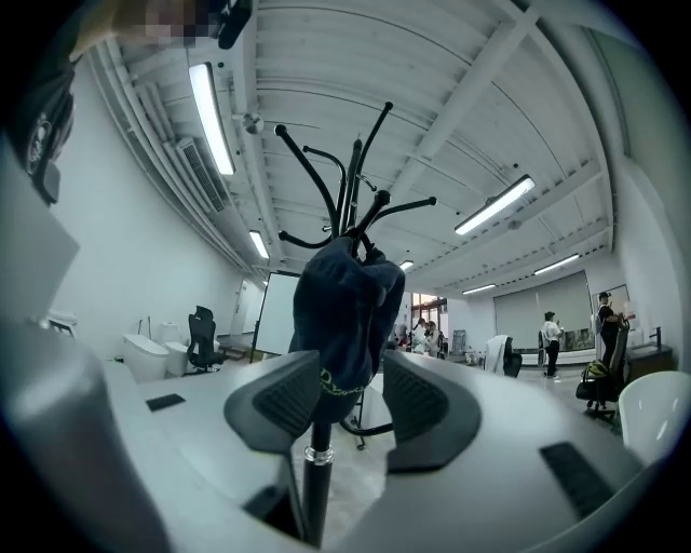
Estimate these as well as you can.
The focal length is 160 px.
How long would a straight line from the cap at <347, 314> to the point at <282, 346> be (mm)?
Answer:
About 1778 mm
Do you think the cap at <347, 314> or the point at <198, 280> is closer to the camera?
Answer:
The cap at <347, 314>
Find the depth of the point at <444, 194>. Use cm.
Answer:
About 189.1 cm
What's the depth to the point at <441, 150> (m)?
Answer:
About 1.337 m
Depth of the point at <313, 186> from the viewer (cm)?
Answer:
About 207.5 cm
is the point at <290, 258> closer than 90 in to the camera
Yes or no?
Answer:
No
